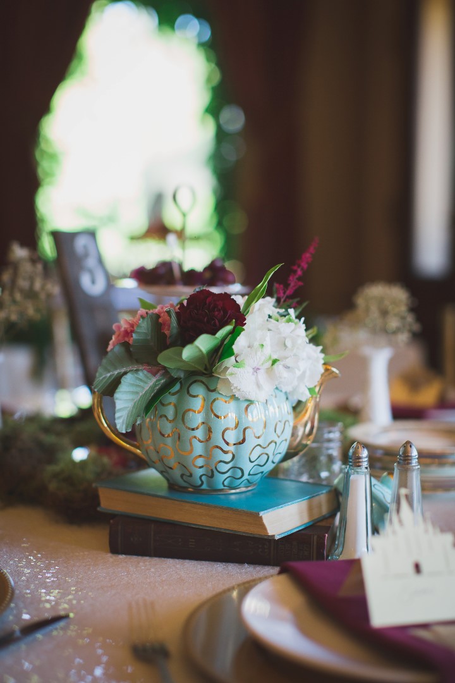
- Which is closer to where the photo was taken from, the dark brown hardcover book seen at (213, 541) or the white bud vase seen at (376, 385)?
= dark brown hardcover book
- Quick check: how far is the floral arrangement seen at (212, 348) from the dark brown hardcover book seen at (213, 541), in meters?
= 0.175
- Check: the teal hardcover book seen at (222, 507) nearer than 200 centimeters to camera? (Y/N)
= Y
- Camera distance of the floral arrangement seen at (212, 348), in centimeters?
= 97.5
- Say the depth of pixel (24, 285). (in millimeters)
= 1402
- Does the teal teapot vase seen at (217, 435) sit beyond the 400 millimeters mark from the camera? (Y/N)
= Y
